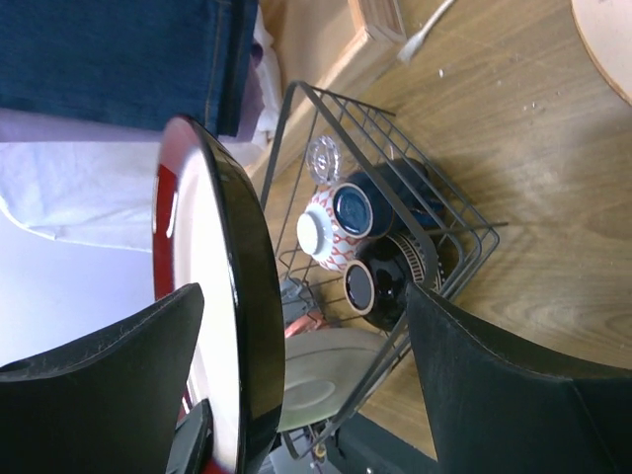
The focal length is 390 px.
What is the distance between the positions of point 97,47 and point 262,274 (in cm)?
37.0

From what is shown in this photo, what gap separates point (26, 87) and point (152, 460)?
0.400 metres

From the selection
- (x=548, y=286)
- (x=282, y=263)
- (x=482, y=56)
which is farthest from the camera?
(x=282, y=263)

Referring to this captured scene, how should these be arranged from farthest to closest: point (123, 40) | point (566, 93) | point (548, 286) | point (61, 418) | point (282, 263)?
point (282, 263)
point (123, 40)
point (548, 286)
point (566, 93)
point (61, 418)

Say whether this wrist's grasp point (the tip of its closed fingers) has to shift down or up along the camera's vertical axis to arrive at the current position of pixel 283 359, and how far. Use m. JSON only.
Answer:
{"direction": "down", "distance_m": 0.024}

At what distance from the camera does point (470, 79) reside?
33.4 centimetres

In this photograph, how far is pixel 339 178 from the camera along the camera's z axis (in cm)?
38.2

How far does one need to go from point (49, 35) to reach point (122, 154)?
0.725 ft

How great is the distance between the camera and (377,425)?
524 mm

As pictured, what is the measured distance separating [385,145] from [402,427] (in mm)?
342

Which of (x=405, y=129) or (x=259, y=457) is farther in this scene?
(x=405, y=129)

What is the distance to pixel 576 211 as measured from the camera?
10.70 inches

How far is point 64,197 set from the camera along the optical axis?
1.732 feet

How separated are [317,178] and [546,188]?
207mm

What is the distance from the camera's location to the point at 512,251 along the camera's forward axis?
320mm

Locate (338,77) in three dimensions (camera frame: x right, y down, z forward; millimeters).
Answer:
(21, -177, 423)

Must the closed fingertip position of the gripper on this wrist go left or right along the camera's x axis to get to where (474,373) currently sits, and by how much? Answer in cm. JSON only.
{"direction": "right", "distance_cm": 3.8}

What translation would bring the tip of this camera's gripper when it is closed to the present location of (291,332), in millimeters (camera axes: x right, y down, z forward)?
(-30, 105, 370)

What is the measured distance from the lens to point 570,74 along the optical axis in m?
0.265

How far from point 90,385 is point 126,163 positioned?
566 mm

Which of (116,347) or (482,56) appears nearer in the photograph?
(116,347)

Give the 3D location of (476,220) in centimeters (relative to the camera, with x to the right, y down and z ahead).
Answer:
(14.1, -1.6, 34.5)

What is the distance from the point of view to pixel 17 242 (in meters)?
0.743

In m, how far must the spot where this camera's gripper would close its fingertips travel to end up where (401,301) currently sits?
0.218

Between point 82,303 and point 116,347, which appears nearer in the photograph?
point 116,347

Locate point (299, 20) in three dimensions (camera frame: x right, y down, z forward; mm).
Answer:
(-28, -322, 565)

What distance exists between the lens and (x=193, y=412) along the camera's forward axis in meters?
0.231
